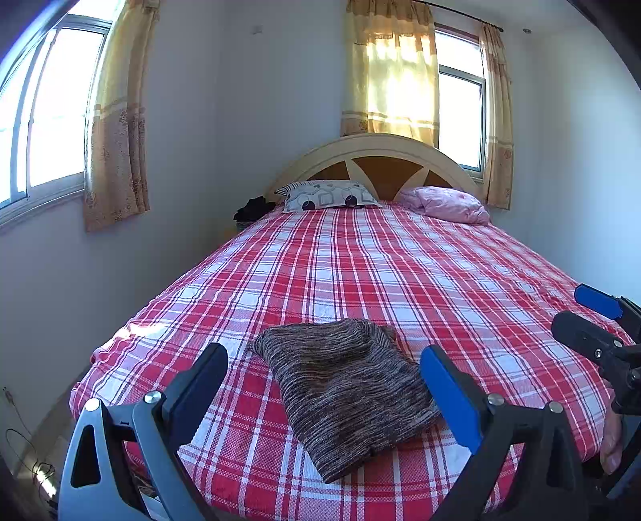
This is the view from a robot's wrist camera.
Prompt: Tell me if point (305, 307) is farther away than point (381, 392). Return a boolean.
Response: True

Prompt: which is deeper point (297, 174) or point (299, 388)
Response: Point (297, 174).

Prompt: Which is nearest the camera out of point (250, 211) and point (109, 265)?
Response: Point (109, 265).

Prompt: Find the depth of point (123, 243). No need to be exact.
Response: 96 cm.

Prompt: Based on this photo, what's the distance between point (123, 243) and point (299, 388)? No need to be exact.
Response: 124 cm.

